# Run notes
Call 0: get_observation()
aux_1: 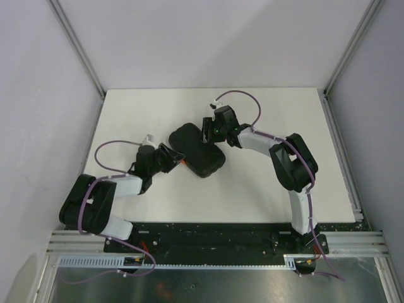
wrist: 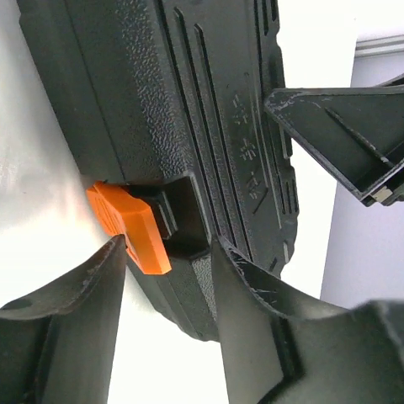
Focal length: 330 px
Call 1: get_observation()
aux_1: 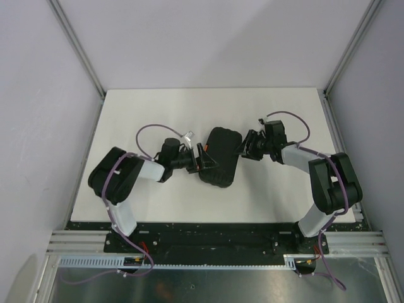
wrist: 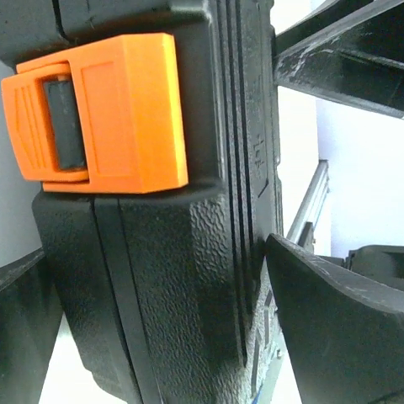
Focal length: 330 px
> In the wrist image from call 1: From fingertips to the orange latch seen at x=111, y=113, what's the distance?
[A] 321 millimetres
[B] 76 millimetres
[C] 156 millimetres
B
